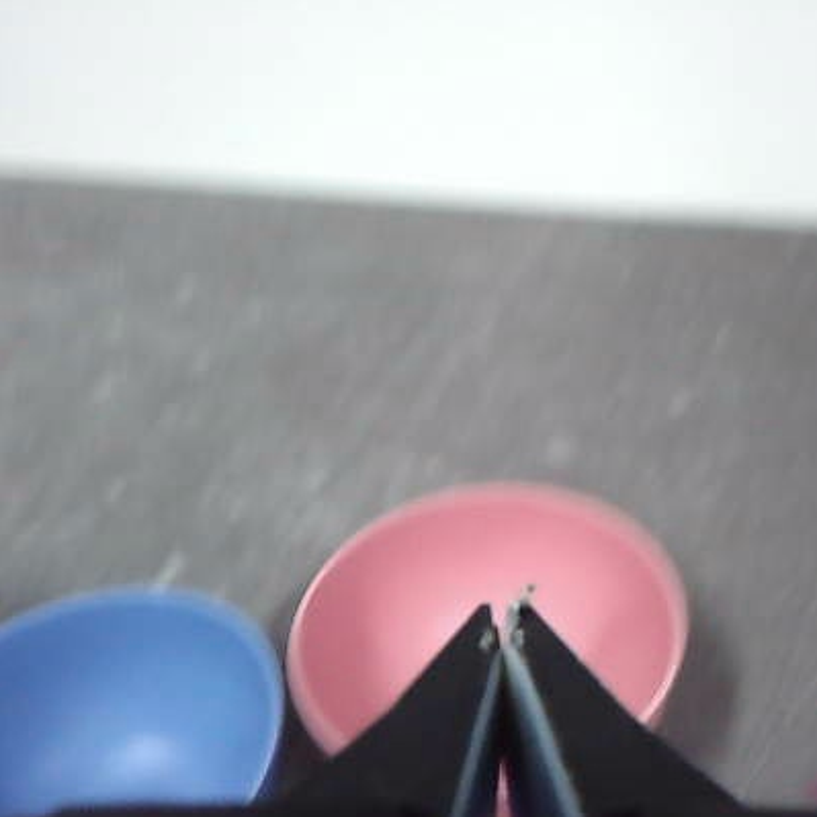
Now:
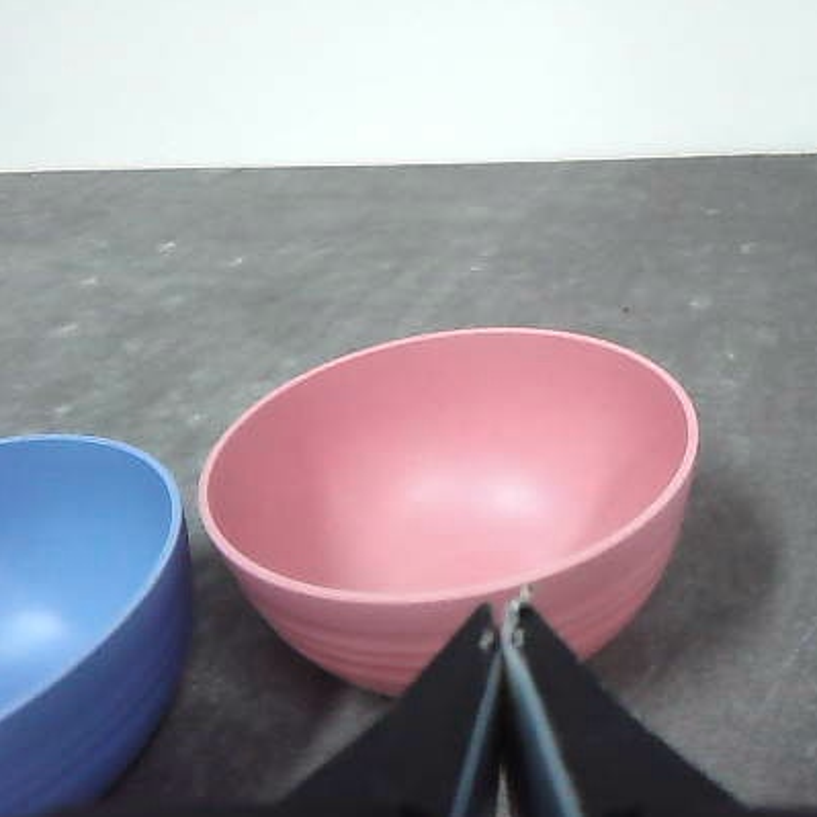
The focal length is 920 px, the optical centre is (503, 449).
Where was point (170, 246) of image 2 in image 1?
[189, 290]
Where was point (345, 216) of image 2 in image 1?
[351, 264]
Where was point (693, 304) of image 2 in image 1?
[674, 401]
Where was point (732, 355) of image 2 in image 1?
[707, 464]
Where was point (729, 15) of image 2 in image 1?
[716, 92]
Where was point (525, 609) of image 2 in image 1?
on the gripper
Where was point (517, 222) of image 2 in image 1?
[513, 286]
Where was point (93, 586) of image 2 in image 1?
[187, 711]
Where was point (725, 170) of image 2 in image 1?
[704, 236]
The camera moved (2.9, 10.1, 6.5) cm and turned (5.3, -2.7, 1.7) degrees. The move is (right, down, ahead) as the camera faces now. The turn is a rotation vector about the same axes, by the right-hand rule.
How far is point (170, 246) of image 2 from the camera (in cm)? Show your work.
Match in image 1: (189, 290)
Lens distortion: small
Corrected for the turn = (189, 290) rotated by (-5.3, 2.7, -1.7) degrees = (237, 387)
Disparity in y = 387 - 246 = 141 px
Pixels from centre = 387 - 449 = -62 px
Depth = (focal length × move down - pixels from centre × move ahead) / disparity = (920 × 10.1 - (-62) × 6.5) / 141 = (9292 - (-403)) / 141 = 9695 / 141 = 68.8 cm
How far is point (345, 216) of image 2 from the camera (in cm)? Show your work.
Match in image 1: (351, 264)
Lens distortion: small
Corrected for the turn = (351, 264) rotated by (-5.3, 2.7, -1.7) degrees = (393, 356)
Disparity in y = 356 - 216 = 140 px
Pixels from centre = 356 - 449 = -93 px
Depth = (focal length × move down - pixels from centre × move ahead) / disparity = (920 × 10.1 - (-93) × 6.5) / 140 = (9292 - (-604.5)) / 140 = 9896.5 / 140 = 70.7 cm
